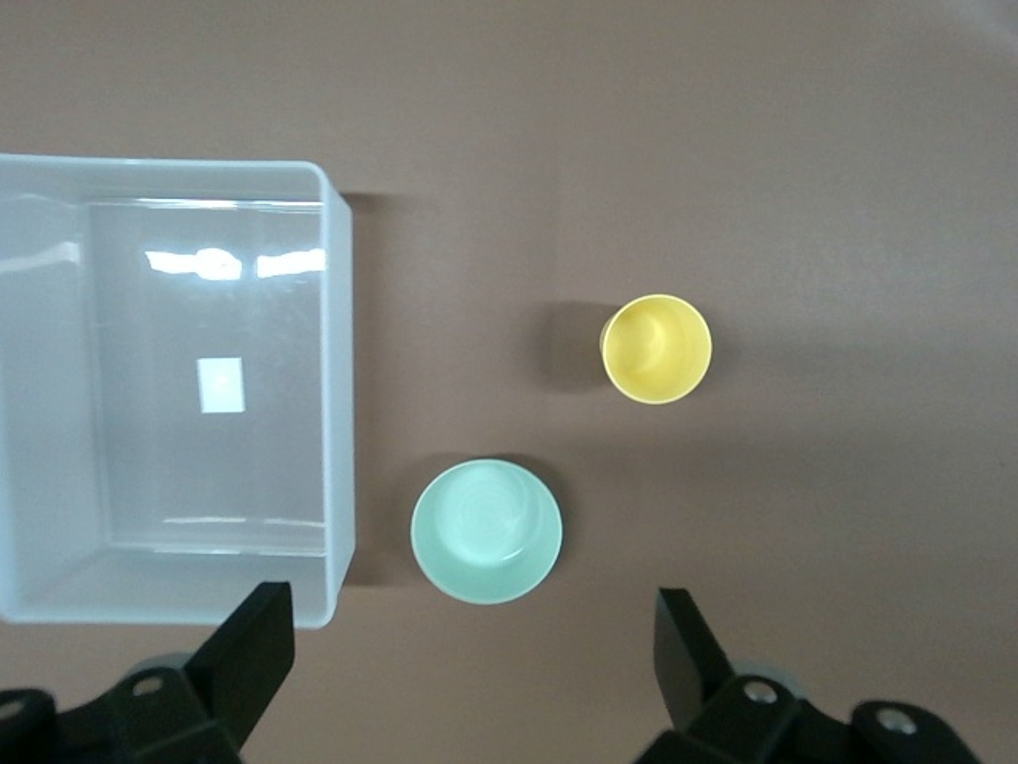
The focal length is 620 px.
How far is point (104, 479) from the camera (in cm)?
52.4
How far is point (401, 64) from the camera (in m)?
0.48
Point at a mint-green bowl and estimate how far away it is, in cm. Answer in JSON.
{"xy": [485, 529], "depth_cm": 53.6}
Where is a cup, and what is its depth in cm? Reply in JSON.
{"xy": [656, 343], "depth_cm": 51.0}
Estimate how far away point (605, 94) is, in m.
0.49
